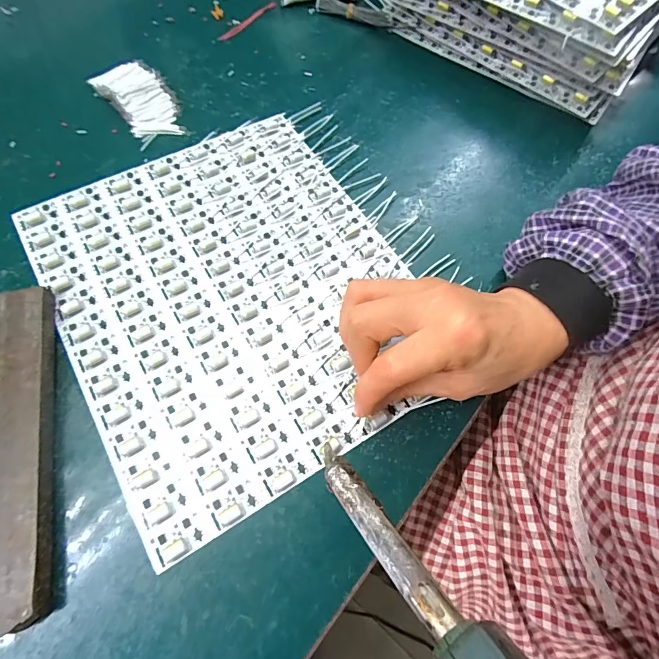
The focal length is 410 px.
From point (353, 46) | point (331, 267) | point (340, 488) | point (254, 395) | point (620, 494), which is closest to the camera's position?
point (340, 488)

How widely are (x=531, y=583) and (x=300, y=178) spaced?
0.367 m

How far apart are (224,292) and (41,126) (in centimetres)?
24.1

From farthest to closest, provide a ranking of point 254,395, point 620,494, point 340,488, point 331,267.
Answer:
point 331,267
point 254,395
point 620,494
point 340,488

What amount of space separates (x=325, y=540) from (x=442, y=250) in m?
0.226

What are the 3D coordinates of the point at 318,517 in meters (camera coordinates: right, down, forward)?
(-0.007, 0.113, 0.245)

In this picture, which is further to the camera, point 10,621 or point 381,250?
point 381,250

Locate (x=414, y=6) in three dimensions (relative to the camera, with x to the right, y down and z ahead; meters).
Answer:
(0.088, -0.334, 0.422)

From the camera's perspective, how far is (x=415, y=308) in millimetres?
218

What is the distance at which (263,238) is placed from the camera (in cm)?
32.4

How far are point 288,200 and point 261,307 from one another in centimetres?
10.3

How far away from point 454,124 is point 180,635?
44.1 centimetres

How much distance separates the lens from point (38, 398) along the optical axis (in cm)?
25.3

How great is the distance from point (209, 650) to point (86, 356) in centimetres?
19.2

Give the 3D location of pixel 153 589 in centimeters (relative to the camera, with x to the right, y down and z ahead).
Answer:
(-9.7, 14.4, 22.5)

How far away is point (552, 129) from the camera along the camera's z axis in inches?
15.22

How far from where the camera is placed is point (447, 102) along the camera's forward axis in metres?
0.402

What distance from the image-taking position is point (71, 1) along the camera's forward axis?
44.8 centimetres

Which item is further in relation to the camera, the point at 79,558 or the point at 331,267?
the point at 331,267

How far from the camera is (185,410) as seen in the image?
265 mm

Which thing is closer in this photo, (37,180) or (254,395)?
(254,395)

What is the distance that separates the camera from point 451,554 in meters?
0.322

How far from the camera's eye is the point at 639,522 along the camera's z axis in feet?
0.670
